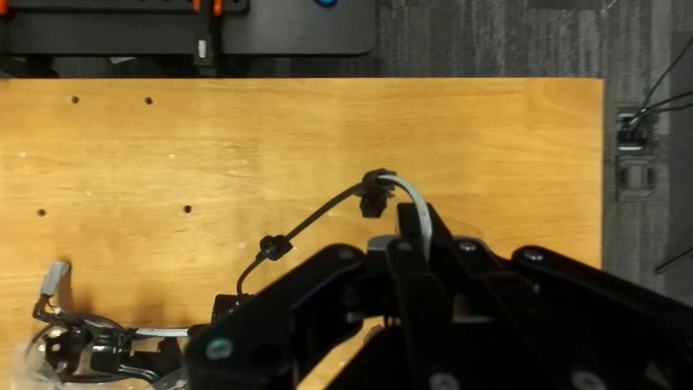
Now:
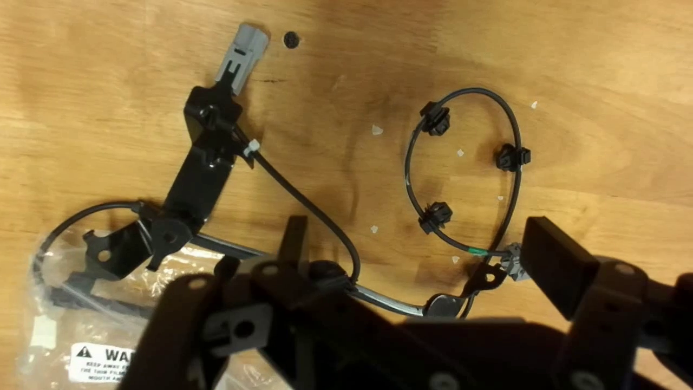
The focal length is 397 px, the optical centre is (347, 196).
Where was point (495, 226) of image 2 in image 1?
hidden
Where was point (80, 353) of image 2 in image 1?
out of view
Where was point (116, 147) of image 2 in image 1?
[115, 282]
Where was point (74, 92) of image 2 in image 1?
[95, 257]
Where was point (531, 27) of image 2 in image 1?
[322, 176]
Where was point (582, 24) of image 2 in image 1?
[350, 169]
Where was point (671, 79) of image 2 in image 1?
[418, 184]
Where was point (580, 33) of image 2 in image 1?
[351, 173]
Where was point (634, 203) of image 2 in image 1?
hidden
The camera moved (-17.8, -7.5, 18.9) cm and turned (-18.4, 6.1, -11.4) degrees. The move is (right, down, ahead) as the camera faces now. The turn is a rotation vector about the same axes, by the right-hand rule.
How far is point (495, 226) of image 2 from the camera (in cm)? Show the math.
In image 1: hidden, so can't triangulate
Estimated depth ≈ 30.4 cm
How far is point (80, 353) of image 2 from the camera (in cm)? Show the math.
In image 1: out of view, so can't triangulate
Estimated depth ≈ 24.5 cm
